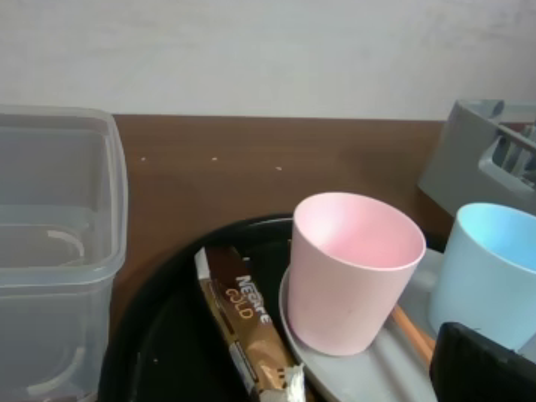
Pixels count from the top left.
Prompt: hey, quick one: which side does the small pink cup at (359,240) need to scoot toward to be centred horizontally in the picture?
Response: Left

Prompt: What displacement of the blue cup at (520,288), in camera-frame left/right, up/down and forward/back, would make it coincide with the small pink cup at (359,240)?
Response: 7.9 cm left, 2.2 cm up, 4.5 cm forward

